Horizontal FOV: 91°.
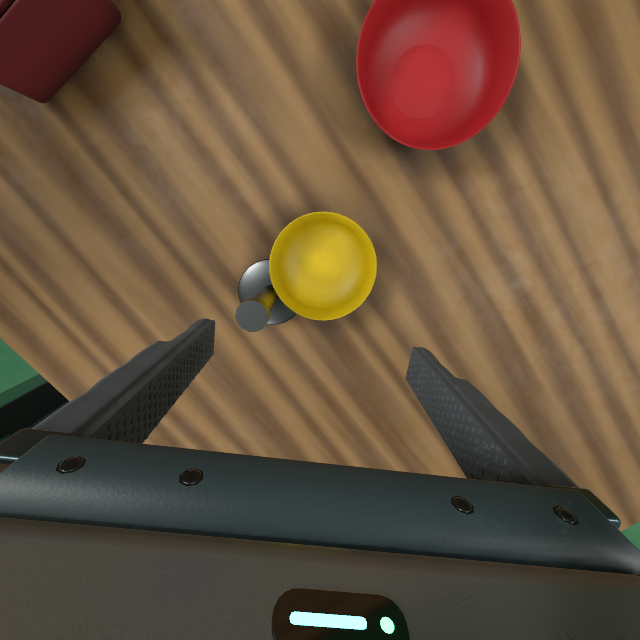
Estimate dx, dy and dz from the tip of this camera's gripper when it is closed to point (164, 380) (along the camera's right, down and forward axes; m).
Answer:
(-0.062, 0.005, -0.074)

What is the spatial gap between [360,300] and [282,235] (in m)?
0.121

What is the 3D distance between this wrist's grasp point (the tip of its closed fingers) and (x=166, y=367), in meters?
0.096

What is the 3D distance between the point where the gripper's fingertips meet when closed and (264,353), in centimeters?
25.6

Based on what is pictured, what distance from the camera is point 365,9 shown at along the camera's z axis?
0.342m

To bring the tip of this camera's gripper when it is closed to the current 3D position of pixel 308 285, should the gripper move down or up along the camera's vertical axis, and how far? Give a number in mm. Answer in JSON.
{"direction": "up", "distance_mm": 66}

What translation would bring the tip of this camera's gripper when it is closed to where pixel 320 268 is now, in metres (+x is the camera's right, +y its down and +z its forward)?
(0.005, -0.087, 0.203)

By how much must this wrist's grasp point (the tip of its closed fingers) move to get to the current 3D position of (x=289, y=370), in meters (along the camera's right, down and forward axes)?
(-0.040, 0.053, 0.250)

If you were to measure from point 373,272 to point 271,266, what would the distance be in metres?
0.122

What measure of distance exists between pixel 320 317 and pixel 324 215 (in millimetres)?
121

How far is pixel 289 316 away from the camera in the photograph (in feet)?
1.404

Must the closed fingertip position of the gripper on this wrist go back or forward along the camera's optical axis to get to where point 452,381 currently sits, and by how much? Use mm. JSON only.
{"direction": "back", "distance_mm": 48}

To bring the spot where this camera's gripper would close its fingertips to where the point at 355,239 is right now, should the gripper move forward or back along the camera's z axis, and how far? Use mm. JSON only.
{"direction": "forward", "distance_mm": 181}

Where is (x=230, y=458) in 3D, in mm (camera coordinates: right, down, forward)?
(-20, 32, 72)

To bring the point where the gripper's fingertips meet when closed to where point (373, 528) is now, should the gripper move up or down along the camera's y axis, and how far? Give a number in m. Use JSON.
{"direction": "down", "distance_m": 0.020}

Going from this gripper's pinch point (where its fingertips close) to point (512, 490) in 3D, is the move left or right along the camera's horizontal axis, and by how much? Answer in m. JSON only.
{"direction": "right", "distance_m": 0.050}

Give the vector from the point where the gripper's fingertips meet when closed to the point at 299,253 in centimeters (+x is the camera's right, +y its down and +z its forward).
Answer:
(-2.2, -10.6, 19.6)

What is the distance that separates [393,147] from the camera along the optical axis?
37.8 centimetres

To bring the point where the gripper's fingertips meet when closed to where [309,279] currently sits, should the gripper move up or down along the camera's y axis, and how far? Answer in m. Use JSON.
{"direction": "up", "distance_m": 0.074}

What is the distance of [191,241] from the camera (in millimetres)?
409
